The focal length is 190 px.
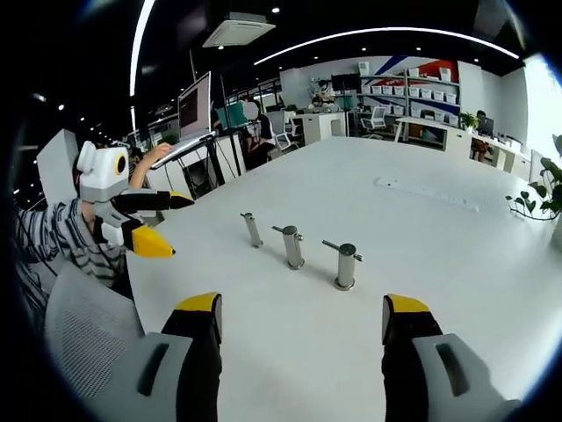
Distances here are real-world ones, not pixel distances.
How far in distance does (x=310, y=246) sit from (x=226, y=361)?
21.1 centimetres

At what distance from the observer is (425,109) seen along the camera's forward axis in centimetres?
317.6

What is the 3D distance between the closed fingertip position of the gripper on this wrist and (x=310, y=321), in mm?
88

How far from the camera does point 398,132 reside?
241.4 cm

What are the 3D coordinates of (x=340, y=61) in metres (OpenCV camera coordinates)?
(1.399, -4.460, 3.884)

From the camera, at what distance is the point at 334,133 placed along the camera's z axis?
3.58 meters

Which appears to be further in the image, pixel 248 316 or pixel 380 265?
pixel 380 265

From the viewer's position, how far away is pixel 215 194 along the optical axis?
0.53 metres

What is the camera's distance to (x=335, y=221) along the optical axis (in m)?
0.34

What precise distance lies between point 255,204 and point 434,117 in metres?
5.09

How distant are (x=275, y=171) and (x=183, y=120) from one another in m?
0.54

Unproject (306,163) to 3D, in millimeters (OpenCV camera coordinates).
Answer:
(53, -181, 644)

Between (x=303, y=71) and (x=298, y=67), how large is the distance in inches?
9.74

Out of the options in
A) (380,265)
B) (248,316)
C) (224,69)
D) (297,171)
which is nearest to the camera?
(248,316)

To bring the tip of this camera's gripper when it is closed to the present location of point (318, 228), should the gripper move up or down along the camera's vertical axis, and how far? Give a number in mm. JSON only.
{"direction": "up", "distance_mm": 38}

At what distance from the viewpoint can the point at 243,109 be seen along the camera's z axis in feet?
5.17

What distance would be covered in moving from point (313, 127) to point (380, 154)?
2967mm

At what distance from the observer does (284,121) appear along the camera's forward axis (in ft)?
8.31

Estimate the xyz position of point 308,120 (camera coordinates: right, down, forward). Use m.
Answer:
(0.320, -1.813, 3.262)

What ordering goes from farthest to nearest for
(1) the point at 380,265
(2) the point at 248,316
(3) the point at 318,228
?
1. (3) the point at 318,228
2. (1) the point at 380,265
3. (2) the point at 248,316

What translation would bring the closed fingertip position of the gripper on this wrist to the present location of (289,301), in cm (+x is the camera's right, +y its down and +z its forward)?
(-0.7, 4.6, 9.0)

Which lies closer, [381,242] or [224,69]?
[381,242]

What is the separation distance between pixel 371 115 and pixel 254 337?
5.33 meters

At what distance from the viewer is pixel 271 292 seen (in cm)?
23.0

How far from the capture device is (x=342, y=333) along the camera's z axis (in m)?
0.17

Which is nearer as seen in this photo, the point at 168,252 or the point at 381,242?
the point at 168,252

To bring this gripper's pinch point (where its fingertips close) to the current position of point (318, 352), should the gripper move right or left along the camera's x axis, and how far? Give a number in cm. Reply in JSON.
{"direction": "right", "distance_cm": 2.3}
